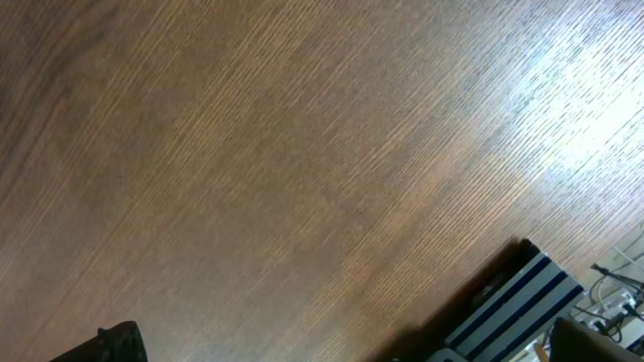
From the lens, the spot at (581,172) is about 28 cm away.
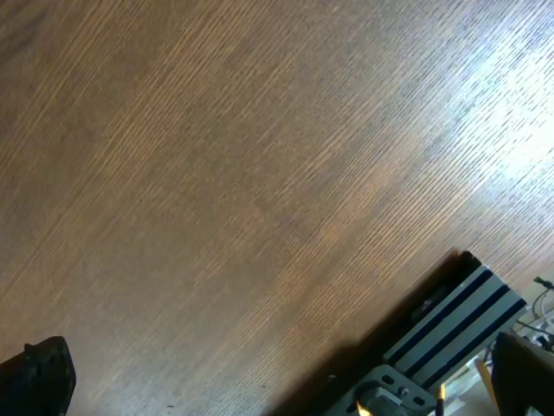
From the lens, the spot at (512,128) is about 28 cm away.
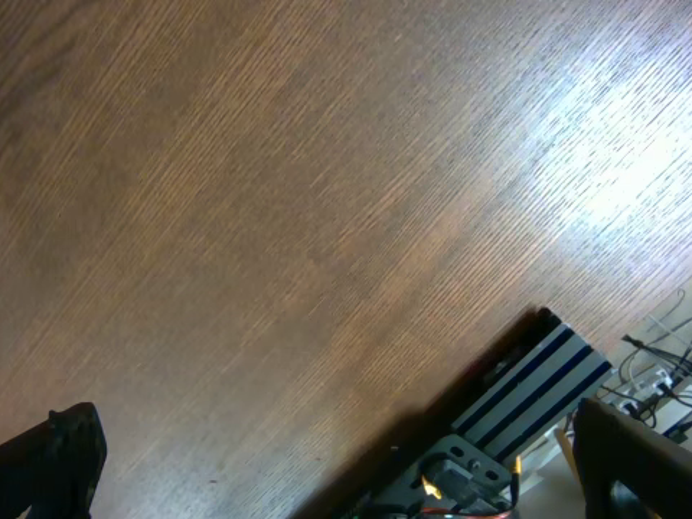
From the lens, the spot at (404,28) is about 25 cm away.
